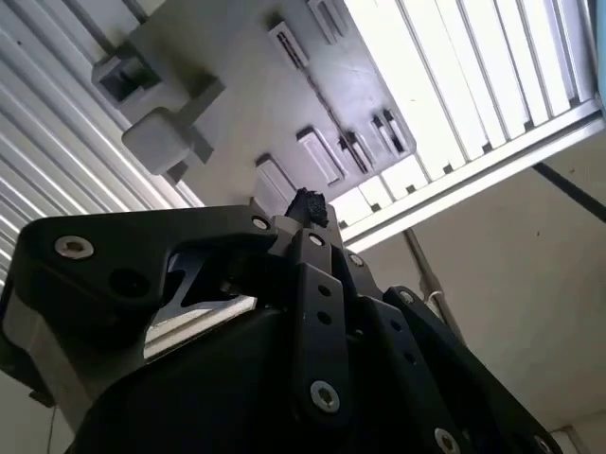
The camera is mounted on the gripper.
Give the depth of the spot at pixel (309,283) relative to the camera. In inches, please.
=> 3.5 in.
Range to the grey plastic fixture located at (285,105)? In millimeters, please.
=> 326 mm.
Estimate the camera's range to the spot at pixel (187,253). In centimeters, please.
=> 9.1 cm.
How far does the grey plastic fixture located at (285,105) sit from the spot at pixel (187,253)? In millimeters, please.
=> 261 mm.
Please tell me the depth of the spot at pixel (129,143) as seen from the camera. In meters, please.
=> 0.202 m.
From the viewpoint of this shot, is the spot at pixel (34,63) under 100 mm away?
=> No.
